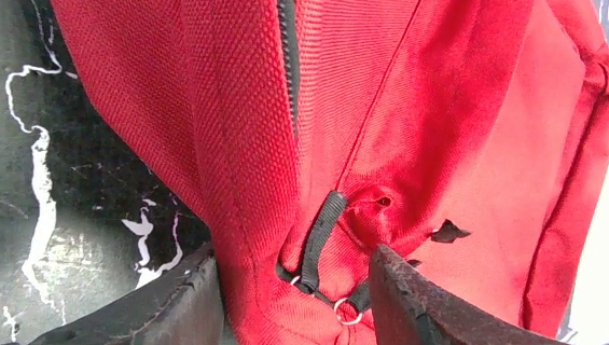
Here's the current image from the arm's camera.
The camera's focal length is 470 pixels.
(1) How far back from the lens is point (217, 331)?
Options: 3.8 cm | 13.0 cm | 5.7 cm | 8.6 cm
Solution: 13.0 cm
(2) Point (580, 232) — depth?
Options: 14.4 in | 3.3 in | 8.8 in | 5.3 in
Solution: 14.4 in
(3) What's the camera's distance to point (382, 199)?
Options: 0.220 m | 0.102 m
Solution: 0.220 m
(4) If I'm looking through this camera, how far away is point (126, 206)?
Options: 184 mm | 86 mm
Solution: 184 mm
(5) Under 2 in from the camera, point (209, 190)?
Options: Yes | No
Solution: No
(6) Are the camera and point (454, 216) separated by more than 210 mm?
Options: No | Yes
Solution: Yes
